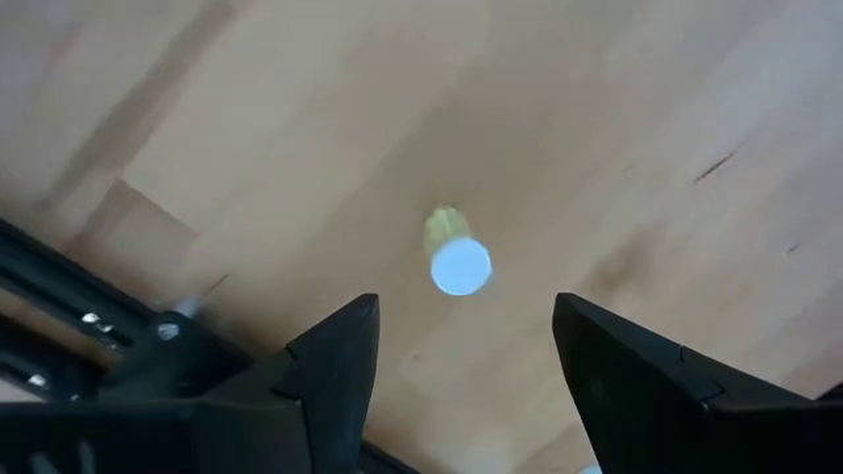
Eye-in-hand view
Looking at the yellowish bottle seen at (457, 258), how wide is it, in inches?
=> 1.0
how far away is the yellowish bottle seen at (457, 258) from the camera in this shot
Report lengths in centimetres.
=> 19.2
